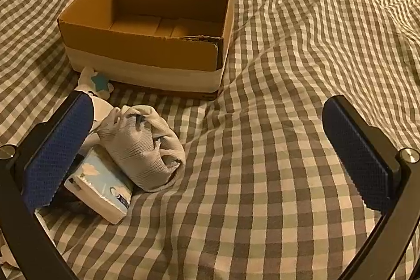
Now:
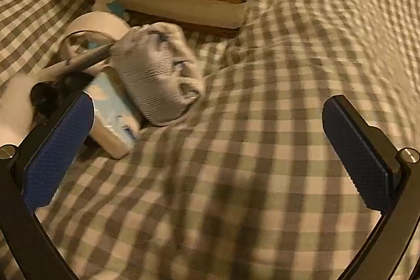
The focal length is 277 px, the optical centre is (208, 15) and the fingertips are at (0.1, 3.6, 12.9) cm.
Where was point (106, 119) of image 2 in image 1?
[100, 191]
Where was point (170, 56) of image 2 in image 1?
[150, 133]
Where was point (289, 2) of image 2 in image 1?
[262, 62]
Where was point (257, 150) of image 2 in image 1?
[238, 210]
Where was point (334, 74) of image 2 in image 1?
[304, 134]
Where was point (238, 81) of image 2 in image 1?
[218, 147]
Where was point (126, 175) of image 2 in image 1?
[128, 236]
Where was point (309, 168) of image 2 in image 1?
[285, 221]
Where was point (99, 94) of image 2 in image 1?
[91, 170]
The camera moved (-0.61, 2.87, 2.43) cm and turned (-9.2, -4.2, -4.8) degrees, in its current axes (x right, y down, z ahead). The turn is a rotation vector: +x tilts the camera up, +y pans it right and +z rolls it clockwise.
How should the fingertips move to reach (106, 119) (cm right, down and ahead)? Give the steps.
In image 1: (100, 191)
Lens distortion: too large to triangulate
Depth ~ 17.2 cm
Right of the camera ~ -7.1 cm
Down from the camera ~ 7.2 cm
From the fingertips = (right, down, depth) - fingertips = (-7.1, 7.2, 17.2) - (0.1, 3.6, 12.9) = (-7.2, 3.6, 4.3) cm
Would the fingertips close on that exact spot? no
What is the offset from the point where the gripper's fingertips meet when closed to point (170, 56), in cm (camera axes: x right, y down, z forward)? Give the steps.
In image 1: (150, 133)
Lens distortion: too large to triangulate
Depth ~ 20.6 cm
Right of the camera = (x - centre x) * depth / focal length = (170 - 208) * 20.6 / 277 = -2.8 cm
Down from the camera = (y - centre y) * depth / focal length = (56 - 15) * 20.6 / 277 = 3.0 cm
From the fingertips = (right, down, depth) - fingertips = (-2.8, 3.0, 20.6) - (0.1, 3.6, 12.9) = (-2.9, -0.6, 7.7) cm
Would the fingertips close on that exact spot? no
